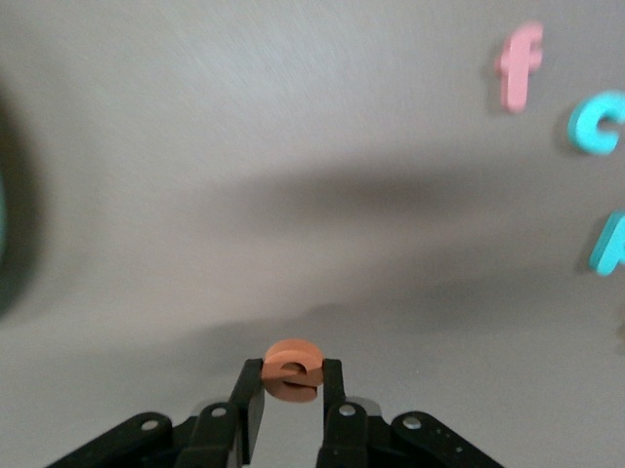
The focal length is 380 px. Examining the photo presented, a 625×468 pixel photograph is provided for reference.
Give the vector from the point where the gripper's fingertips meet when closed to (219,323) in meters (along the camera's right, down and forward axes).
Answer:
(-0.043, -0.015, 0.047)

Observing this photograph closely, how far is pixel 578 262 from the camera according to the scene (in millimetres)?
191

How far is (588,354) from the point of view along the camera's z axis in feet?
0.675

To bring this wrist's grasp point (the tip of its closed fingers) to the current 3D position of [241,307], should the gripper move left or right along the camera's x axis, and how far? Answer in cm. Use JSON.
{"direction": "left", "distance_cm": 3.0}

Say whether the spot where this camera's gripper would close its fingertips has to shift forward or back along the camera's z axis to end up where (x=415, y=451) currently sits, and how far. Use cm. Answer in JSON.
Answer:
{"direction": "back", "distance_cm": 6.4}

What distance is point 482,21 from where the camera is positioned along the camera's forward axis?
162mm

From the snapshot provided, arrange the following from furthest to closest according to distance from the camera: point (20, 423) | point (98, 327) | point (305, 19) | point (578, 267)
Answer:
point (20, 423) > point (98, 327) > point (578, 267) > point (305, 19)

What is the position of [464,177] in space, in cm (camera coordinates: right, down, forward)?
(7.1, -2.9, 18.1)

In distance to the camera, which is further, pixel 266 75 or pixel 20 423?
pixel 20 423

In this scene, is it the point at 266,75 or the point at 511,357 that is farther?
the point at 511,357

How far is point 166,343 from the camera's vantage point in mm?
216

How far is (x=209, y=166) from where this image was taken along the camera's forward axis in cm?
18.6

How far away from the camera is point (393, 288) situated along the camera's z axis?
0.655 ft

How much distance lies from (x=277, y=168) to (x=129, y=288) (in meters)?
0.107

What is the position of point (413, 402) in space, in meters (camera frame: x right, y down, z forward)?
(0.057, 0.096, 0.220)

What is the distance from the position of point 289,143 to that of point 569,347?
7.32 inches

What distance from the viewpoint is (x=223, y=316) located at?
8.24 inches

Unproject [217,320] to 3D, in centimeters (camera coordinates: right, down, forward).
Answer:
(-5.5, 4.6, 21.0)

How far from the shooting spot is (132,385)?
0.743 feet

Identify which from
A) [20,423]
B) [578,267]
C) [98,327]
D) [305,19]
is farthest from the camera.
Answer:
[20,423]

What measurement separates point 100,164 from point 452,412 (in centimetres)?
23.7

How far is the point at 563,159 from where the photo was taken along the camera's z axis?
0.177 meters

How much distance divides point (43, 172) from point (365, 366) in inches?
7.80

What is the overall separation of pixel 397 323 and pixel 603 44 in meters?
0.158

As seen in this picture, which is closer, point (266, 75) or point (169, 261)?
point (266, 75)

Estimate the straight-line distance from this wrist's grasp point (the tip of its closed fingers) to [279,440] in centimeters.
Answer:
9.4

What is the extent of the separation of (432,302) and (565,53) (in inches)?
5.12
